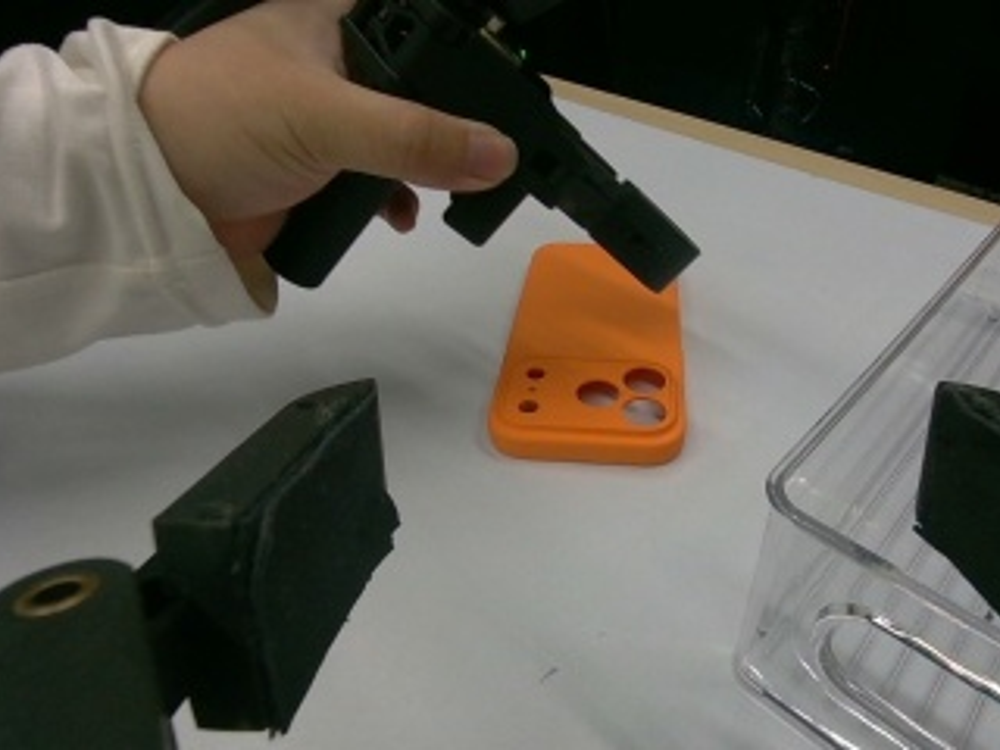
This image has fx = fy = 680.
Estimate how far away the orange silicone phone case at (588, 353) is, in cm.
28.4
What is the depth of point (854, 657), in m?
0.191
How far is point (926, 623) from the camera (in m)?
0.129
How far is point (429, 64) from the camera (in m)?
0.193
